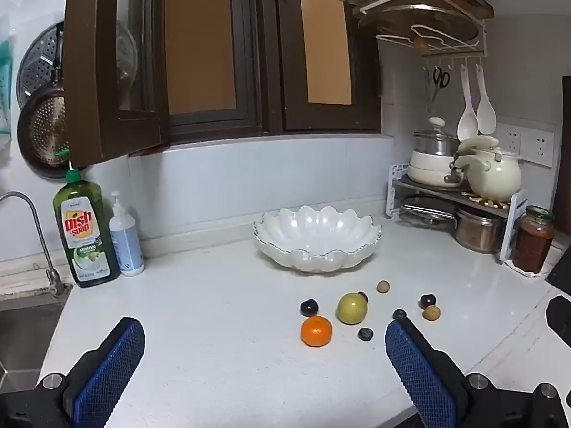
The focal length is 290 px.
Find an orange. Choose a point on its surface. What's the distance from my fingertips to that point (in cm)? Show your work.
Where the fingertips would meet: pixel (264, 311), depth: about 13.1 cm
Orange: pixel (316, 328), depth: about 38.4 cm
Forward = object depth - fingertip depth = 38.4 - 13.1 = 25.3 cm
Right of the fingertips: about 7.2 cm
Down from the fingertips: about 9.2 cm
Straight-line distance = sqrt(forward^2 + right^2 + down^2) = sqrt(25.3^2 + 7.2^2 + 9.2^2) = 27.9 cm
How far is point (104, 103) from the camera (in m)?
0.340
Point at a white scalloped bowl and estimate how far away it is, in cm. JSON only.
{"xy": [309, 240], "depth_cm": 71.9}
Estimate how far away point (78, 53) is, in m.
0.284
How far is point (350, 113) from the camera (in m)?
0.829
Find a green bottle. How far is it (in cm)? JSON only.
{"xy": [78, 205], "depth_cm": 50.0}
